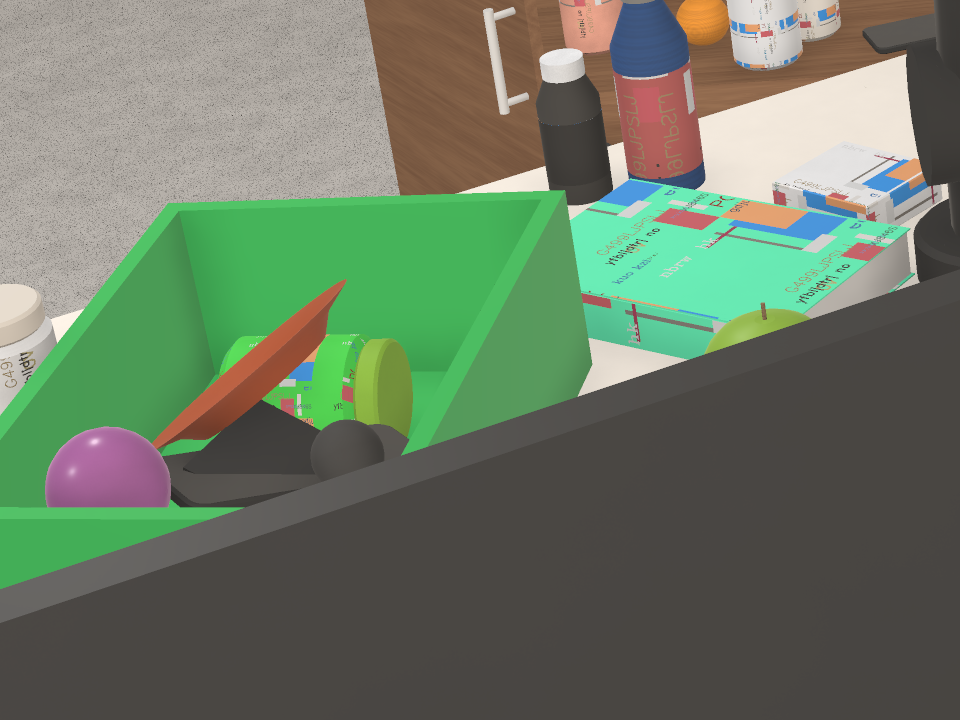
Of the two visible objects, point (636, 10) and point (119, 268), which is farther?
point (636, 10)

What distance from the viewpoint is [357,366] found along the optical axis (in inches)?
68.60

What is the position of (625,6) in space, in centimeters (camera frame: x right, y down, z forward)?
(9.8, -23.9, 201.0)

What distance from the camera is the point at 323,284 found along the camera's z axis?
1859mm

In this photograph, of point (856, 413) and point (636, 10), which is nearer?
point (856, 413)

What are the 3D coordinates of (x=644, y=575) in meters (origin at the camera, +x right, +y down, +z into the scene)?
(0.055, 0.072, 0.991)

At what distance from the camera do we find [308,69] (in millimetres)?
4422

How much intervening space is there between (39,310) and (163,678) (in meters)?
0.799

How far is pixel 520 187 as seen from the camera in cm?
210.7

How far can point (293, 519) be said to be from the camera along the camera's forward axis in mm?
935

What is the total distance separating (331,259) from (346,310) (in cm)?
3.6

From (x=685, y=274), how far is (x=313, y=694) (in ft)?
3.083

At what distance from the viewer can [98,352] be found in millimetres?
1743

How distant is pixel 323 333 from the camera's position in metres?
1.662

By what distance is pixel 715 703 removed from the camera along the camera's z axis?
102.2cm

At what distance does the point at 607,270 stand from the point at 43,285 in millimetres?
2096

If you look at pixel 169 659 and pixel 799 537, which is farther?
pixel 799 537
